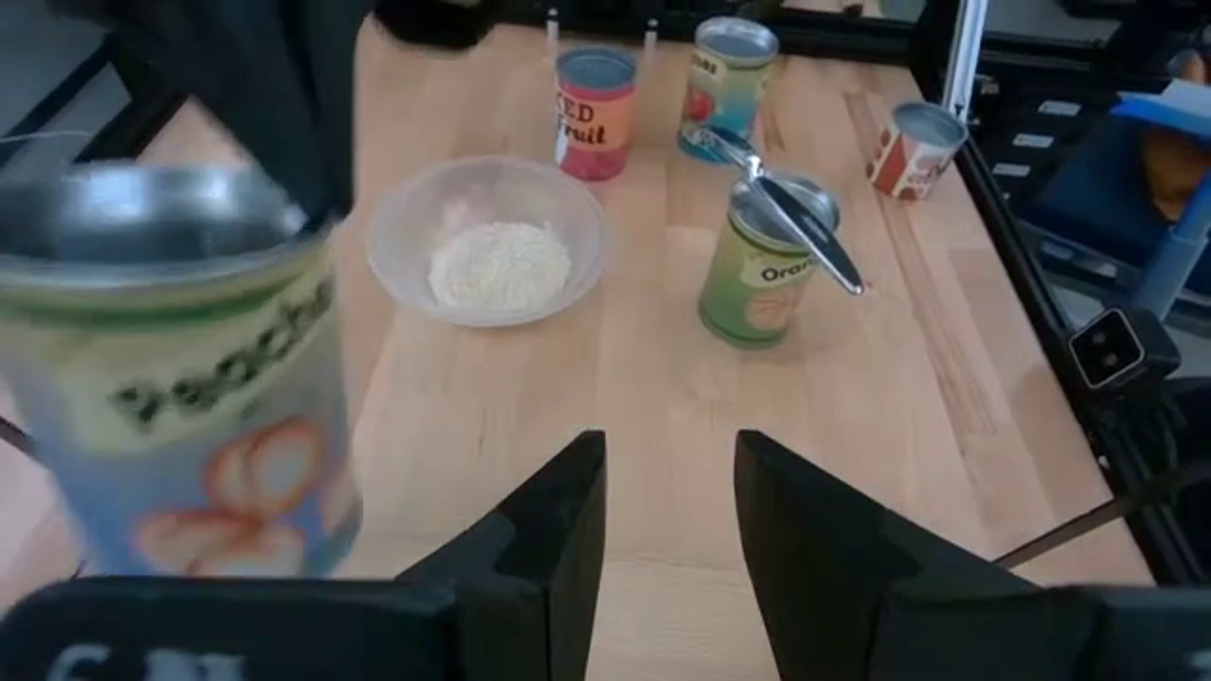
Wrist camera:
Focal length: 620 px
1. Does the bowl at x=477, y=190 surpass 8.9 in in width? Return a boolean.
False
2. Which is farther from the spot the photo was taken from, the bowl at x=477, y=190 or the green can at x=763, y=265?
The bowl.
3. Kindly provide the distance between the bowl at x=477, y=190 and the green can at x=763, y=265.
Around 220 mm.
